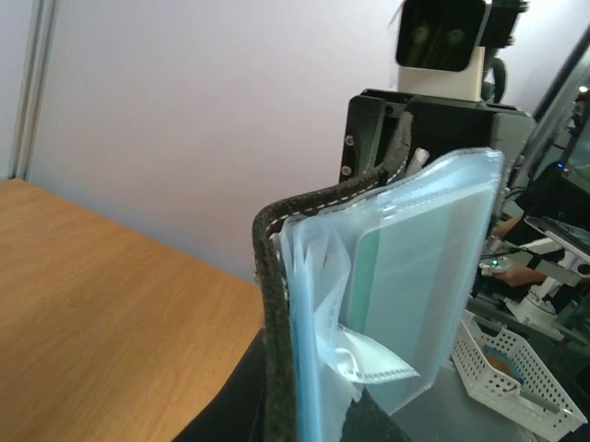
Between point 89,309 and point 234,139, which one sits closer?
point 89,309

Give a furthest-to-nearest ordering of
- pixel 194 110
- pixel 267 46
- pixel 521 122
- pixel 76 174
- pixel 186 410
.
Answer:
pixel 76 174, pixel 194 110, pixel 267 46, pixel 186 410, pixel 521 122

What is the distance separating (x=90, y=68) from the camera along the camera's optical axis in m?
0.772

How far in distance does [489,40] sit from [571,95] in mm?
639

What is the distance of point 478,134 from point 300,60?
57.5 cm

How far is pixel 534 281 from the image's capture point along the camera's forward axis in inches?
51.23

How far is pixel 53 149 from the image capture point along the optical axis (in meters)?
0.835

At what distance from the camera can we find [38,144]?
2.744 ft

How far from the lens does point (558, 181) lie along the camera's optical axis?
65.2 centimetres

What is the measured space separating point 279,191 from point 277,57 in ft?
0.900

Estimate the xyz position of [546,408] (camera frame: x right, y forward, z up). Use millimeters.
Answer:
(499, 702, -373)

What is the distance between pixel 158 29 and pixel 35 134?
15.31 inches

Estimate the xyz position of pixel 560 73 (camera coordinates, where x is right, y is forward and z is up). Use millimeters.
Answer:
(501, 667, 271)

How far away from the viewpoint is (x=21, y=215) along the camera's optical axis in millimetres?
711

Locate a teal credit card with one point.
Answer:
(415, 267)

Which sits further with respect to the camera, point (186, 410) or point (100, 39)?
point (100, 39)

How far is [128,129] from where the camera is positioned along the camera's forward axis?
0.798m

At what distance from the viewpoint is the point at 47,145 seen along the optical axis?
834mm
